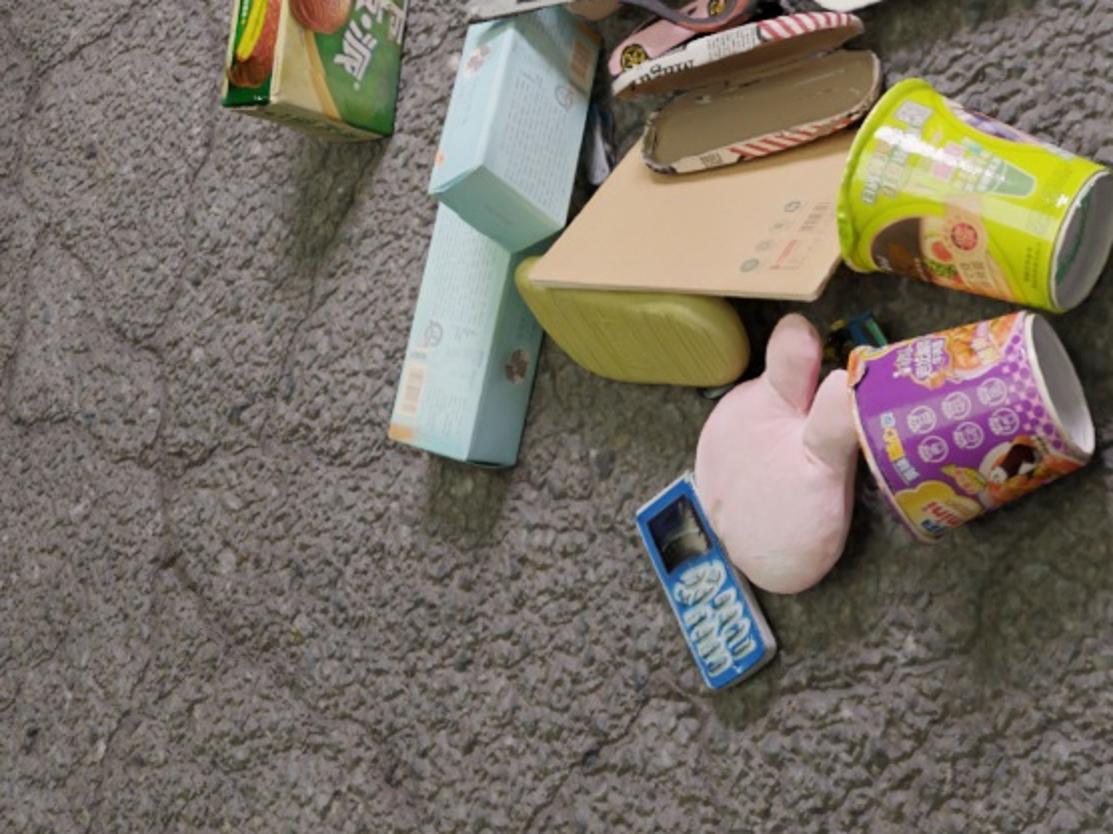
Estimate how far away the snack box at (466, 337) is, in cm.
121.4
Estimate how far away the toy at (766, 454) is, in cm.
103.2
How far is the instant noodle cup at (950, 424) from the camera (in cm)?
95.8
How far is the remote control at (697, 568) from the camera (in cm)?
108.5
